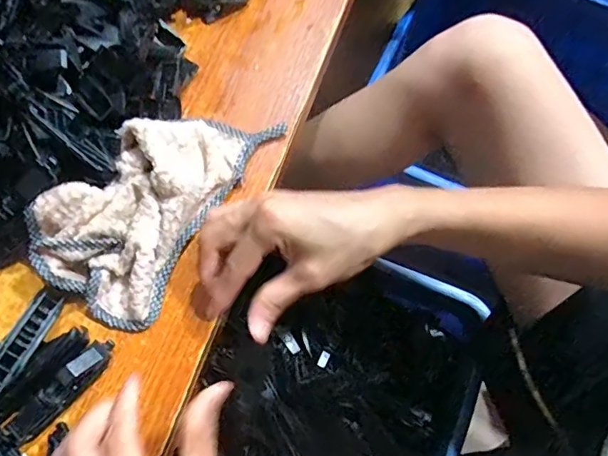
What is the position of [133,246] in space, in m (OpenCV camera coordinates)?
(-0.112, 0.013, 0.335)

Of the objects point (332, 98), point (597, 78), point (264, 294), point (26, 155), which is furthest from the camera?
point (597, 78)

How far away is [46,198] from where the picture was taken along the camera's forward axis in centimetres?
33.1

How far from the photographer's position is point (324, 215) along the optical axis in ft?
0.99

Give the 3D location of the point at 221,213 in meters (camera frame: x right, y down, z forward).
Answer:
(-0.052, -0.008, 0.324)

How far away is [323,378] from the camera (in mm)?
643

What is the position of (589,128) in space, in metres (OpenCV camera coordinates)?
(0.234, -0.081, 0.444)

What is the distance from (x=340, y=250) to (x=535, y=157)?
0.817ft

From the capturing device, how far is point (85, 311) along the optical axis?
1.140 feet

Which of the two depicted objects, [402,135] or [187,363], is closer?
[187,363]

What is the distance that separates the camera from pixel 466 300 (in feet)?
2.17

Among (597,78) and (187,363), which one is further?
(597,78)

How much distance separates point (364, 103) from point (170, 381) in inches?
11.71

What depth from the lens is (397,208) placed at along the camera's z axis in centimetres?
31.0

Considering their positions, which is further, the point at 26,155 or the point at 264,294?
the point at 26,155

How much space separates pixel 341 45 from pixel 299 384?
506 millimetres

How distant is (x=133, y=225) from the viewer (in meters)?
0.34

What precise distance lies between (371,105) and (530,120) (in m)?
0.13

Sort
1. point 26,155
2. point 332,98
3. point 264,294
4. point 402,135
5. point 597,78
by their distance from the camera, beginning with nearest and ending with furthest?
1. point 264,294
2. point 26,155
3. point 402,135
4. point 332,98
5. point 597,78

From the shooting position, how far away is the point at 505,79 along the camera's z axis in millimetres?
437

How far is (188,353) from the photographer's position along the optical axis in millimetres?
340

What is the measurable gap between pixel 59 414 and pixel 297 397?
0.36 meters

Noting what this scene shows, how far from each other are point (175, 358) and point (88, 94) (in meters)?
0.20
